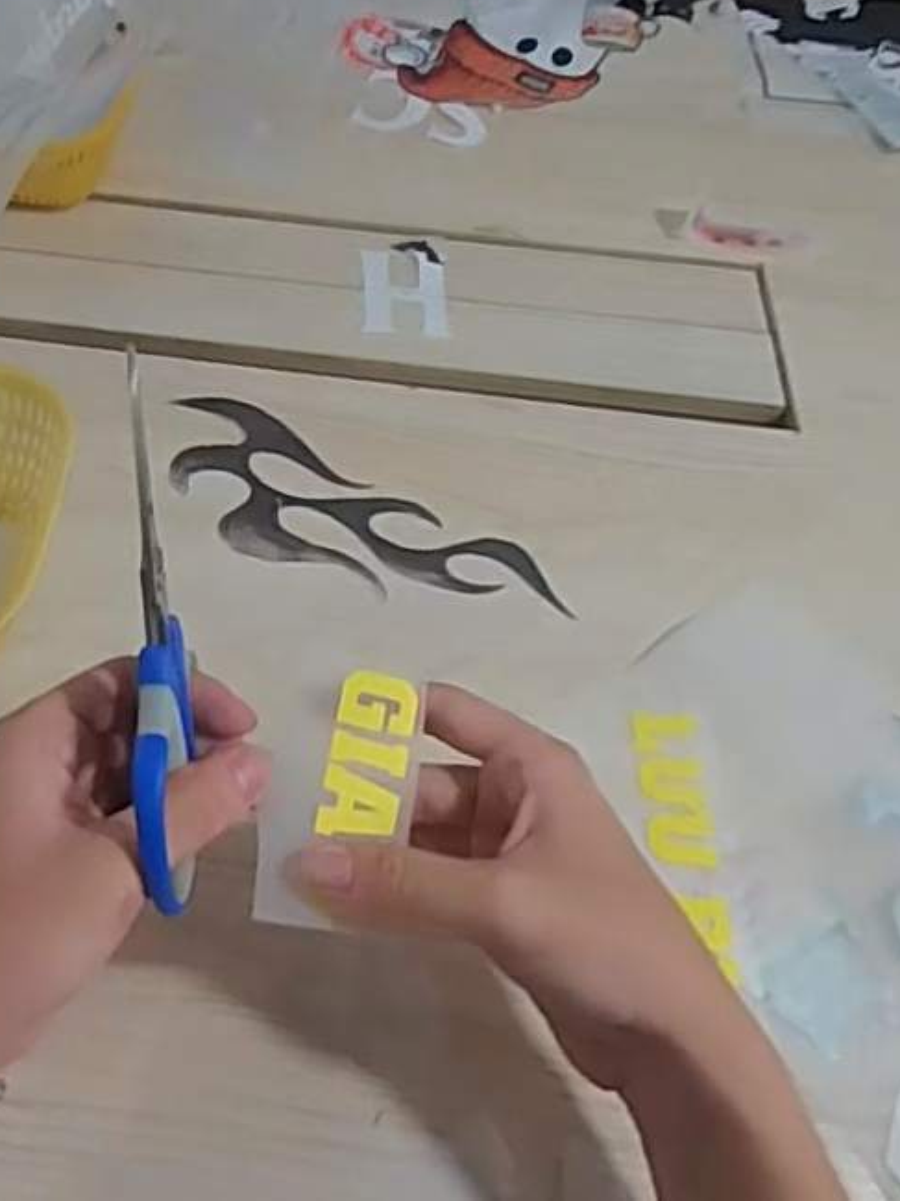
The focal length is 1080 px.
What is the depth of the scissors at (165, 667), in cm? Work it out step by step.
Opposite edges: (137, 357), (141, 875)
Real span across the line of sight ≈ 16.9 cm
Apparent span = √((141 − 137)² + (875 − 357)²) = 518 px
Distance = focal length × real span ÷ apparent span = 1080 × 16.9 ÷ 518 = 35.2 cm
